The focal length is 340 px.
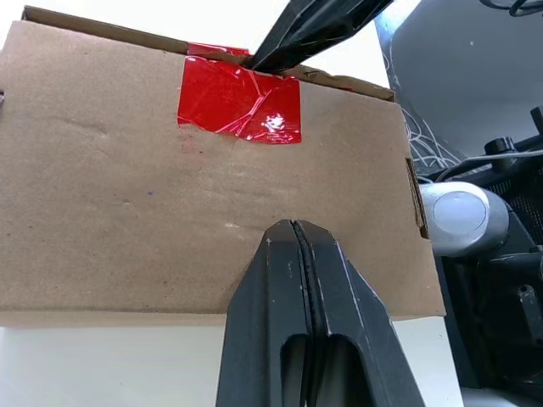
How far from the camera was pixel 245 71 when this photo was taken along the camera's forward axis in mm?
123

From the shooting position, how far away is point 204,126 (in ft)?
0.37

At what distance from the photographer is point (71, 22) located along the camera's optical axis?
0.369 feet

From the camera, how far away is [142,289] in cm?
8.8

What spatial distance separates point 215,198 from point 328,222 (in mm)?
38

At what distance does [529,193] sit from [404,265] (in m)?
0.47

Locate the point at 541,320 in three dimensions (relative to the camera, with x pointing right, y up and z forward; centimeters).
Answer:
(24.5, -10.4, 29.9)

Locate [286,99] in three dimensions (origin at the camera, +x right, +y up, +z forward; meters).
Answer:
(0.006, 0.039, 0.125)

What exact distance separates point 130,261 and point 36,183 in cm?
3.3

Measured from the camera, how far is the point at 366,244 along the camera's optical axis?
113mm

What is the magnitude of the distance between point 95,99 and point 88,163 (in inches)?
0.87

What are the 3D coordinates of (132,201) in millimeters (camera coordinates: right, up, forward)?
(-40, 1, 96)

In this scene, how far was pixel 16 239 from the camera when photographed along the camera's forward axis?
8.3cm

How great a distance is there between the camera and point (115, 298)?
0.09m

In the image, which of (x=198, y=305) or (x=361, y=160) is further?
(x=361, y=160)

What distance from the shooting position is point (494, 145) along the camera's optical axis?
19.55 inches

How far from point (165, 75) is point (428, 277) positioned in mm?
116

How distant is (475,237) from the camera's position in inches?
13.79

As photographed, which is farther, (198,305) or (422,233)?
(422,233)

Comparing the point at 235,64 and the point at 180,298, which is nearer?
the point at 180,298

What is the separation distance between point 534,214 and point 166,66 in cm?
52.2
